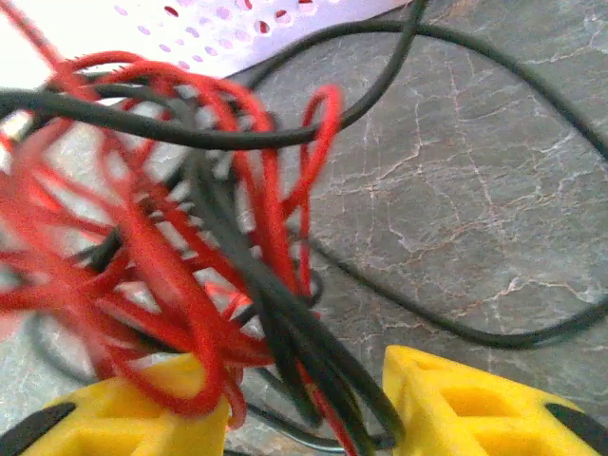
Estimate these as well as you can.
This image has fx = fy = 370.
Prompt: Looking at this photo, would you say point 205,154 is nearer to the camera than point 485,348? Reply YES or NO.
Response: YES

